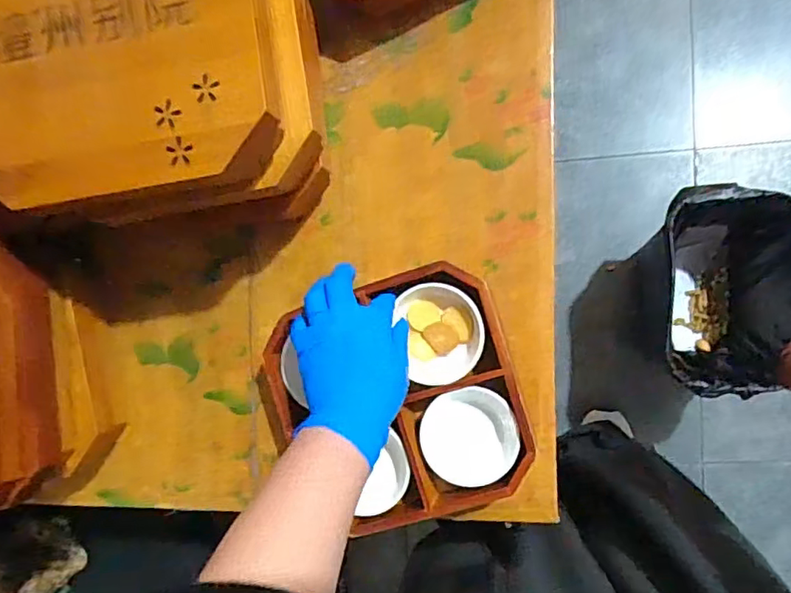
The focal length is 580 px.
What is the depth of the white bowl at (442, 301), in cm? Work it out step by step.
Edge pixels: (439, 282), (439, 386)
True size ≈ 9.2 cm
Size in pixels = 386 - 282 = 104 px
Depth = focal length × true size / size in pixels = 580 × 9.2 / 104 = 51.3 cm
